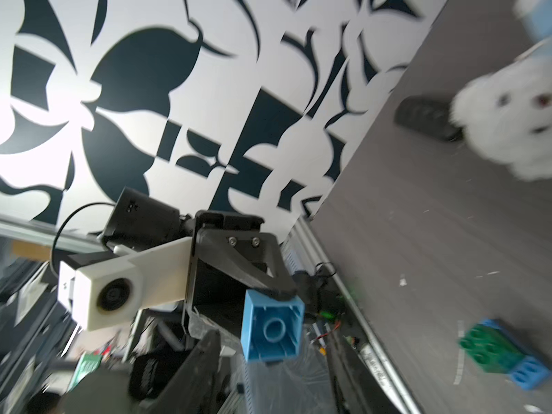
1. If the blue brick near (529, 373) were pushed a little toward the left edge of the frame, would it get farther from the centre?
no
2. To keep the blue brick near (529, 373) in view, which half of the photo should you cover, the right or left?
left
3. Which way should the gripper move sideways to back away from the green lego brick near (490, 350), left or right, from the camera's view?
left
